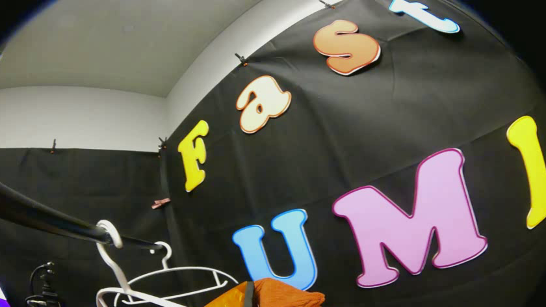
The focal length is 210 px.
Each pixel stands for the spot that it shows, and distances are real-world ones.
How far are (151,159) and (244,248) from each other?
904 millimetres

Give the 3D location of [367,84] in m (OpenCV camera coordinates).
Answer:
(0.255, -0.222, 0.495)

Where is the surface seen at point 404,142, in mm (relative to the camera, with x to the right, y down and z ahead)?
(299, -41, 405)

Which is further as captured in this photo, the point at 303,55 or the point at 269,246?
the point at 303,55

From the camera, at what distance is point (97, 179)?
80.2cm

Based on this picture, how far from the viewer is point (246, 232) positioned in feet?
1.97

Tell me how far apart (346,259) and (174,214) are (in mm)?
841

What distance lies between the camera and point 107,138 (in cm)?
143.8

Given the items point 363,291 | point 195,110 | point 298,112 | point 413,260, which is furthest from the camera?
point 195,110

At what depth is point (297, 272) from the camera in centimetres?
46.5

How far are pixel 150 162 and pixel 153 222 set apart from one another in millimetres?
435

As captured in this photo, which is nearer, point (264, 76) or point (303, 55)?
point (303, 55)

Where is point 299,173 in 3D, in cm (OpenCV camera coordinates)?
(7.1, 5.9, 55.1)

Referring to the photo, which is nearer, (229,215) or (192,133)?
(229,215)

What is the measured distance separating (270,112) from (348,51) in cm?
35.1

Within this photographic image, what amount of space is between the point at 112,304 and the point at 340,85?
1.32 m

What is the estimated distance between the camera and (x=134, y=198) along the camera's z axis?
0.89 metres

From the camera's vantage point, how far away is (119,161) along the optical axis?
3.150 feet

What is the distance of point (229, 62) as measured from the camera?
5.002 feet

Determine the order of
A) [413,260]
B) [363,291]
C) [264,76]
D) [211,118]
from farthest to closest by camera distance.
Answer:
[211,118] > [264,76] > [363,291] > [413,260]

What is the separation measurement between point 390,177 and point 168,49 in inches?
89.66

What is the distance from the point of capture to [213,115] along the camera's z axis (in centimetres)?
87.7

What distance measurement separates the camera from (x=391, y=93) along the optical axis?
17.65 inches
